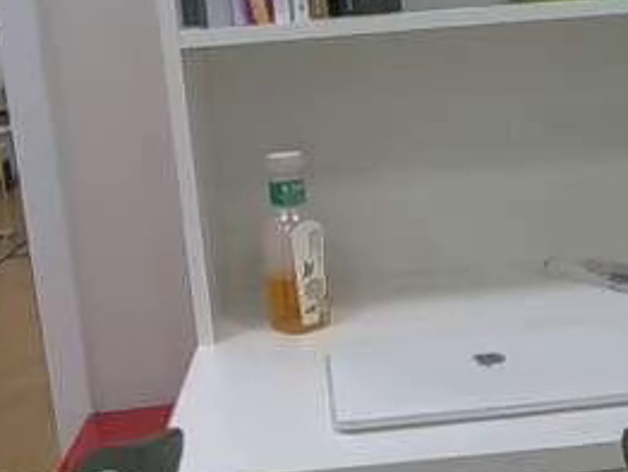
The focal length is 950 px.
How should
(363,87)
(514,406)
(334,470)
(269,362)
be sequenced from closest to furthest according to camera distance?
1. (334,470)
2. (514,406)
3. (269,362)
4. (363,87)

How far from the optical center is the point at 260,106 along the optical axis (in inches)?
49.15

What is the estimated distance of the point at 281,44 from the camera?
4.043 ft

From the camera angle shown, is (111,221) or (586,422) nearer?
(586,422)

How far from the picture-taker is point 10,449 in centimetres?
278.9

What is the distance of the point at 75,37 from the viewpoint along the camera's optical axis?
4.052ft

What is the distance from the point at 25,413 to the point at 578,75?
2.358m

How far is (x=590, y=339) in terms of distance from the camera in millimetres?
939

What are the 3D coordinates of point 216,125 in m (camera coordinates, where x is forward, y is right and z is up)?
(1.250, -0.126, 0.145)

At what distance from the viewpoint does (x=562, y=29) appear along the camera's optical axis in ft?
4.030

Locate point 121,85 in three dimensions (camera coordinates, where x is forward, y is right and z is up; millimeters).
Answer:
(1248, -251, 197)

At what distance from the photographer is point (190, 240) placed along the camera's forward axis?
40.89 inches

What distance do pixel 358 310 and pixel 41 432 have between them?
5.984 ft

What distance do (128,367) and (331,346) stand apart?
16.53 inches

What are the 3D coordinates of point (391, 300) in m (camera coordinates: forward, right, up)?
(1.181, 0.098, -0.081)

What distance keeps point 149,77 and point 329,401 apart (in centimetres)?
56.6

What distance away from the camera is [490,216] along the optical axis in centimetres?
127.9

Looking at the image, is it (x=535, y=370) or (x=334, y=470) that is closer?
(x=334, y=470)

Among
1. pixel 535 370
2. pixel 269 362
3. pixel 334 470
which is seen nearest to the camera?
pixel 334 470

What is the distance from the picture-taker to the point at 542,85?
1.243 metres

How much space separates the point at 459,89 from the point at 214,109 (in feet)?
1.059

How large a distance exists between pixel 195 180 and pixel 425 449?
42.0 centimetres
